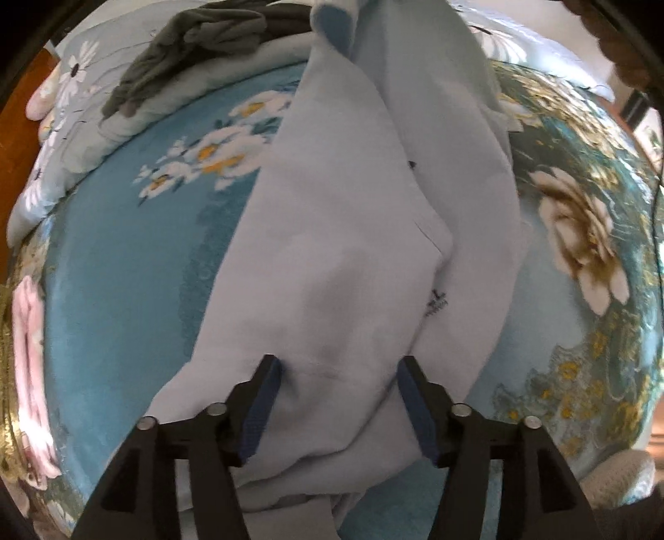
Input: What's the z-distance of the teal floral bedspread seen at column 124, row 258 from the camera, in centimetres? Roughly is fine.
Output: Its depth is about 19 centimetres.
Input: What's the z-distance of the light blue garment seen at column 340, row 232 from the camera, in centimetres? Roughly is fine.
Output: Its depth is about 14 centimetres.
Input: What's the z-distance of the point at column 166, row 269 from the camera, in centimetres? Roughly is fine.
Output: Its depth is about 18 centimetres.
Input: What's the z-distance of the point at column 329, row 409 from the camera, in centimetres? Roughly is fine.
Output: Its depth is about 12 centimetres.
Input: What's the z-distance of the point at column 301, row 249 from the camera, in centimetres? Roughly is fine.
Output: Its depth is about 14 centimetres.
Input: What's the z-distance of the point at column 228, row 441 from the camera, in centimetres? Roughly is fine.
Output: Its depth is about 6 centimetres.
